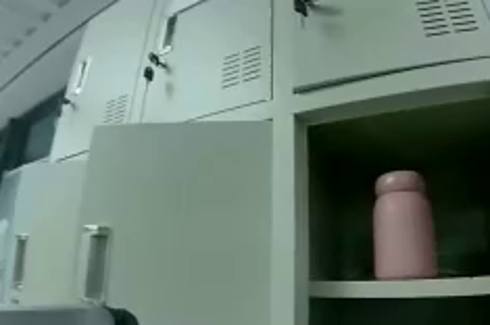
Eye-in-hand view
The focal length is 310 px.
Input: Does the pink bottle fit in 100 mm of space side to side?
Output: yes
